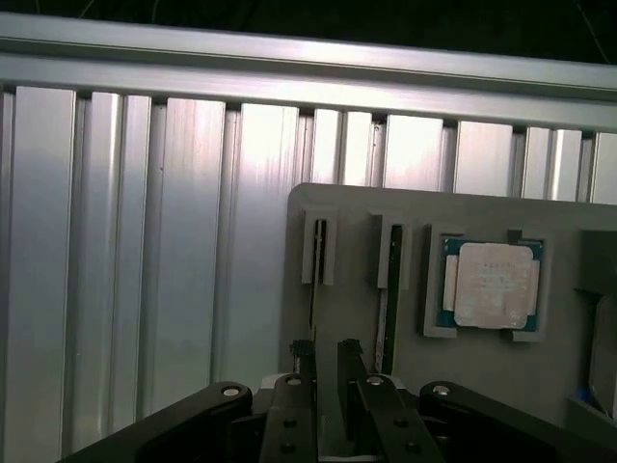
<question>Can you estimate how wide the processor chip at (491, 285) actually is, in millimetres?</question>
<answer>39 millimetres</answer>
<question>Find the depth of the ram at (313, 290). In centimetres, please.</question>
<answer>18.6 centimetres</answer>
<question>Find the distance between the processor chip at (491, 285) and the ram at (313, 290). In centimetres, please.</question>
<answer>9.0 centimetres</answer>
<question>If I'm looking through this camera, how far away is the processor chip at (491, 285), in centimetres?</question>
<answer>19.1 centimetres</answer>
